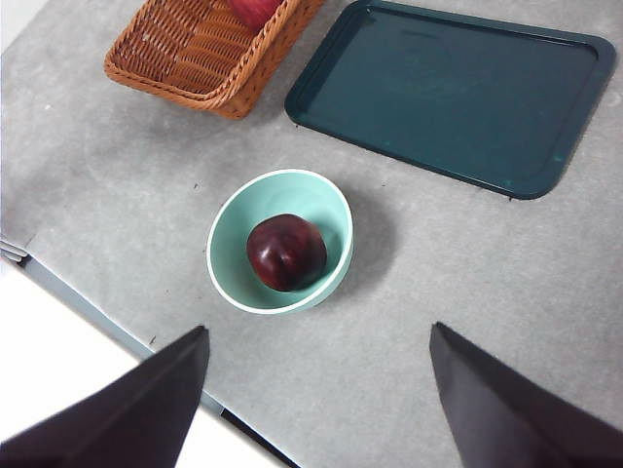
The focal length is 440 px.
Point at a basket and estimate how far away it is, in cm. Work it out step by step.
Pixel: (200, 50)
Edge pixels: (104, 59), (283, 59)
Size in pixels = 283 − 104 = 179 px
Physical size ≈ 19.8 cm
Distance from the camera = focal length × physical size / size in pixels = 440 × 19.8 / 179 = 48.7 cm
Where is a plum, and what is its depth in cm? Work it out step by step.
Pixel: (284, 252)
Edge pixels: (272, 218), (302, 289)
Size in pixels = √((302 − 272)² + (289 − 218)²) = 77 px
Physical size ≈ 6.1 cm
Distance from the camera = focal length × physical size / size in pixels = 440 × 6.1 / 77 = 34.9 cm
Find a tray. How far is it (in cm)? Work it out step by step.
Pixel: (458, 88)
Edge pixels: (322, 40), (585, 127)
Size in pixels = √((585 − 322)² + (127 − 40)²) = 277 px
Physical size ≈ 27.2 cm
Distance from the camera = focal length × physical size / size in pixels = 440 × 27.2 / 277 = 43.2 cm
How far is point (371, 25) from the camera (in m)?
0.464
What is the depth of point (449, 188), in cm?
36.7
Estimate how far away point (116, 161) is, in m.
0.510
